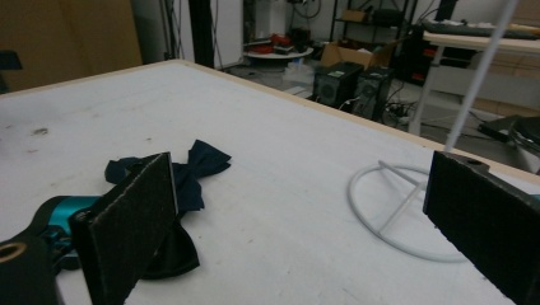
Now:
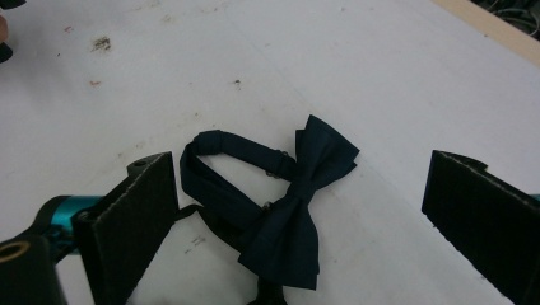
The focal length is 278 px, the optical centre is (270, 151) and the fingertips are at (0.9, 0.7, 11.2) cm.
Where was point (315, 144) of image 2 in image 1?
[199, 152]
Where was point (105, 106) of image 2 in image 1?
[40, 161]
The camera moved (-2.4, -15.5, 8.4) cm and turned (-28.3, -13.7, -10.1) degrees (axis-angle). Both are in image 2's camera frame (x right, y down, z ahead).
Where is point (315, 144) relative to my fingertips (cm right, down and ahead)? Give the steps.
In image 1: (199, 152)
Lens distortion: small
Corrected for the turn = (199, 152) rotated by (28.3, 13.7, 10.1) degrees = (277, -3)
Shift in y = -3 - 144 = -147 px
Pixels from centre = -3 - 151 = -154 px
Depth = (focal length * move down - pixels from centre * move ahead) / shift = (278 * (-15.5) - (-154) * 8.4) / (-147) = (-4309 - (-1293.6)) / (-147) = -3015.4 / (-147) = 20.5 cm
Right of the camera = (x - centre x) * depth / focal length = (315 - 270) * 20.5 / 278 = 3.3 cm
Down from the camera = (y - centre y) * depth / focal length = (144 - 151) * 20.5 / 278 = -0.5 cm
Offset = (right, down, depth) - fingertips = (3.3, -0.5, 20.5) - (0.9, 0.7, 11.2) = (2.4, -1.2, 9.3) cm
Between the fingers? no
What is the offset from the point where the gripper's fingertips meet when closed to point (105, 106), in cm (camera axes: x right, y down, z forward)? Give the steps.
In image 1: (40, 161)
Lens distortion: small
Corrected for the turn = (40, 161) rotated by (28.3, 13.7, 10.1) degrees = (127, -12)
Shift in y = -12 - 106 = -118 px
Pixels from centre = -12 - 151 = -163 px
Depth = (focal length * move down - pixels from centre * move ahead) / shift = (278 * (-15.5) - (-163) * 8.4) / (-118) = (-4309 - (-1369.2)) / (-118) = -2939.8 / (-118) = 24.9 cm
Right of the camera: about -14.9 cm
Down from the camera: about -4.2 cm
Offset = (right, down, depth) - fingertips = (-14.9, -4.2, 24.9) - (0.9, 0.7, 11.2) = (-15.8, -4.9, 13.7) cm
Between the fingers? no
